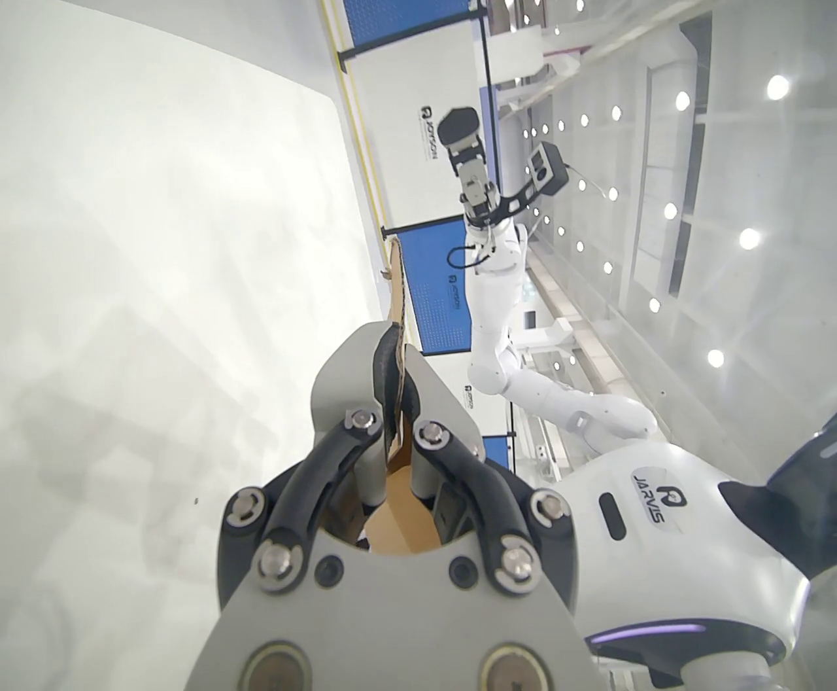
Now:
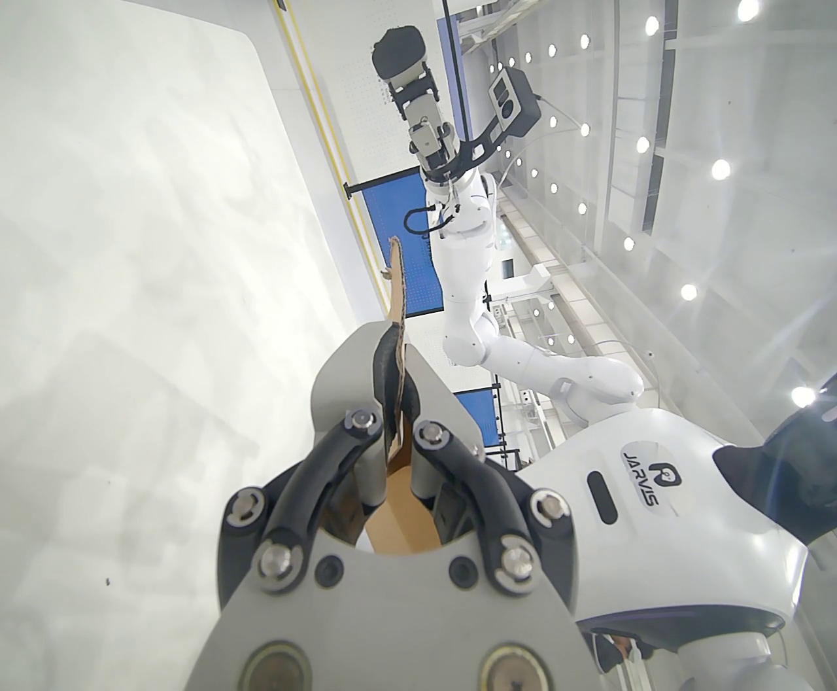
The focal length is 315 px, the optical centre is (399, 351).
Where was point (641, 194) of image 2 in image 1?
[668, 257]
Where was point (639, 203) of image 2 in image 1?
[665, 267]
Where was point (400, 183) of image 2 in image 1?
[433, 230]
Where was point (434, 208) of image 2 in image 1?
[474, 247]
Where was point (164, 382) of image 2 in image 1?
[253, 353]
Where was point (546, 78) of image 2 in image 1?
[577, 145]
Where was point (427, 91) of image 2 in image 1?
[477, 156]
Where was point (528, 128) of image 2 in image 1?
[556, 189]
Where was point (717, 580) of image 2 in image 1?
[718, 596]
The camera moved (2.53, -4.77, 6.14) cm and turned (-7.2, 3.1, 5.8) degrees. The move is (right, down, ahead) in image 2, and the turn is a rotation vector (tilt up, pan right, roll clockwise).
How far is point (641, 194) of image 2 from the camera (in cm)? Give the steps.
Same point in image 1: (668, 257)
Lens distortion: too large to triangulate
Depth ~ 424.1 cm
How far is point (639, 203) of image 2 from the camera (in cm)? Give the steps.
Same point in image 1: (665, 267)
Lens distortion: too large to triangulate
Depth ~ 431.9 cm
